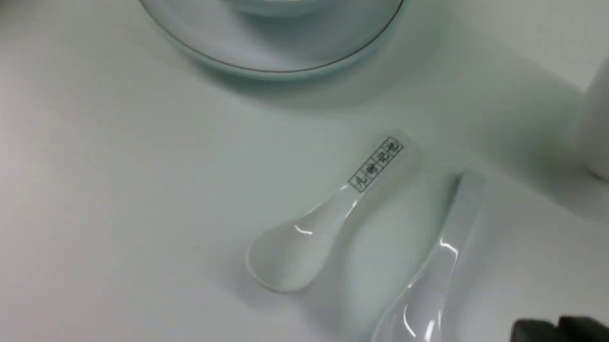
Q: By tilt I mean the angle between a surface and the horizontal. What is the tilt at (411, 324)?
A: 0 deg
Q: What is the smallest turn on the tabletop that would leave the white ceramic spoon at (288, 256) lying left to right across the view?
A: 47 deg
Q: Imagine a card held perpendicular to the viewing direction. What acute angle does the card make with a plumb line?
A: 66 deg
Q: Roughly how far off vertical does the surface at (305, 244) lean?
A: 81 deg
